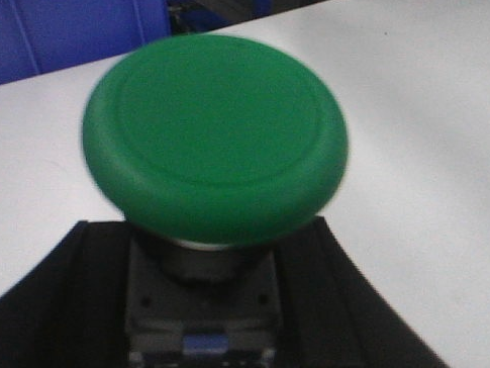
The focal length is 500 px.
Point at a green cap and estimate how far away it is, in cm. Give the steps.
Pixel: (213, 138)
Edge pixels: (82, 141), (348, 141)
Apparent span = 348 − 82 = 266 px
Physical span ≈ 4.1 cm
Depth = focal length × physical span / apparent span = 500 × 4.1 / 266 = 7.7 cm
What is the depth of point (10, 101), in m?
0.415
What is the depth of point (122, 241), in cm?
10.1
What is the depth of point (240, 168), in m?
0.072
